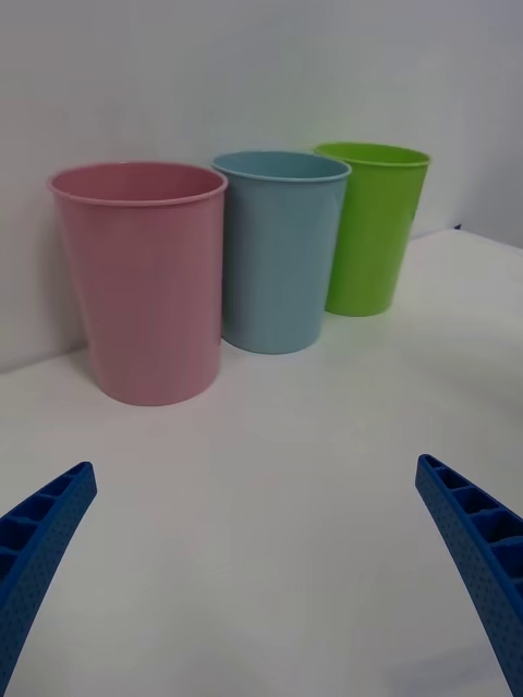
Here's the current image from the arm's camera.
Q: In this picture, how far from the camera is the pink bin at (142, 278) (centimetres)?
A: 38.6 cm
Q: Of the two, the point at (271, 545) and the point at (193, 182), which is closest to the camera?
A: The point at (271, 545)
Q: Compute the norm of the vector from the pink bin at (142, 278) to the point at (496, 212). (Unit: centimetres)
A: 106.5 cm
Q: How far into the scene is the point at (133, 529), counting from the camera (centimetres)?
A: 34.7 cm
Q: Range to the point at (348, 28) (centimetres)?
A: 56.5 cm
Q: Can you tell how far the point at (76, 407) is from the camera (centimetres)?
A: 46.7 cm
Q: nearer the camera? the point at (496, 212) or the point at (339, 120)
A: The point at (339, 120)
